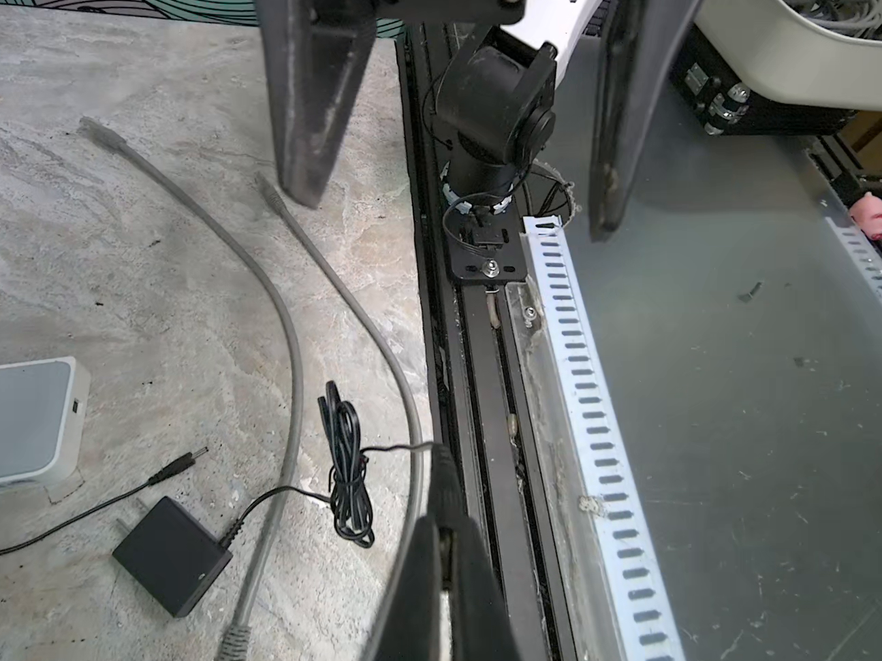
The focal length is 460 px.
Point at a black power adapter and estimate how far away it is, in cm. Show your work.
Position in the image: (174, 557)
Opposite edges: (137, 524), (208, 588)
Apparent size = sqrt((208 - 137)^2 + (588 - 524)^2) = 96 px
Physical size ≈ 5.2 cm
Depth = focal length * physical size / apparent size = 460 * 5.2 / 96 = 24.9 cm
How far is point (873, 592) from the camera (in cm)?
32.1
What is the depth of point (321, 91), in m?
0.110
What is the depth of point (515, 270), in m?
0.406
